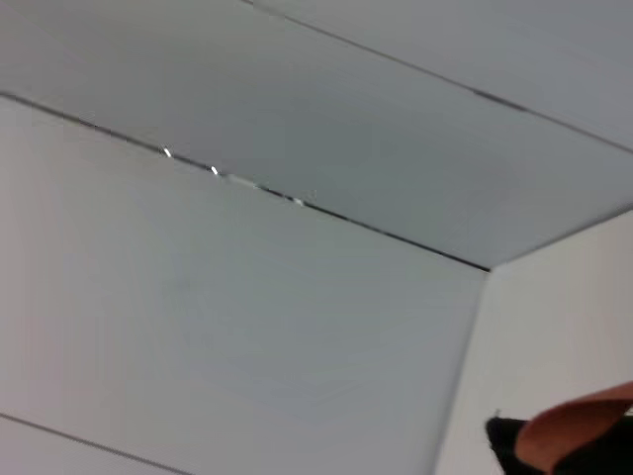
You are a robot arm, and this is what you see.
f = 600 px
I need to know which of the spot at (564, 204) and the spot at (208, 362) is farther from the camera.
That would be the spot at (208, 362).

Along the viewing direction, how far away is the spot at (332, 244), in millimetres?
895 mm, roughly.

How distant is the spot at (374, 206) from the spot at (249, 132), in millimetres?
Close to 204 mm.

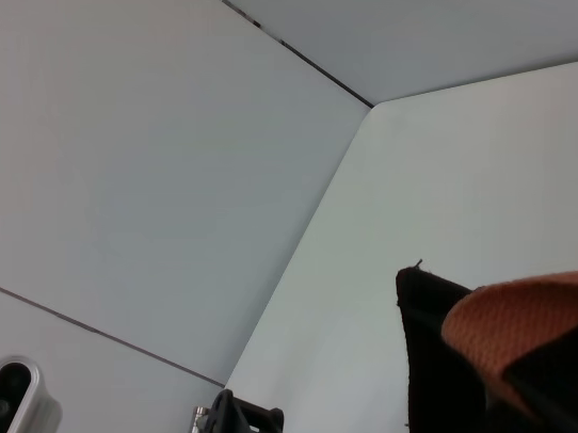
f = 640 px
I need to know which of the spot at (452, 161) and the spot at (57, 145) is farther from the camera.
That would be the spot at (57, 145).

Along the viewing direction, how far away is the spot at (275, 357), in millimetres?
712 mm, roughly.

How distant is the spot at (452, 161) from the spot at (102, 372), in millimetres?
Close to 466 mm.

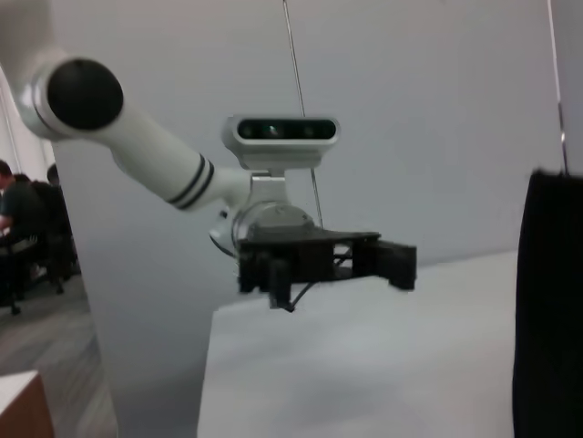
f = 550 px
I need to know which of the spot at (3, 356) and the spot at (25, 327) is farther from the camera.
That would be the spot at (25, 327).

Along the viewing direction, how far away is the spot at (55, 286), in millimetres?
4159 mm, roughly.

How distant is the spot at (25, 327) from the spot at (223, 329), in millimetres?
Close to 3012 mm.

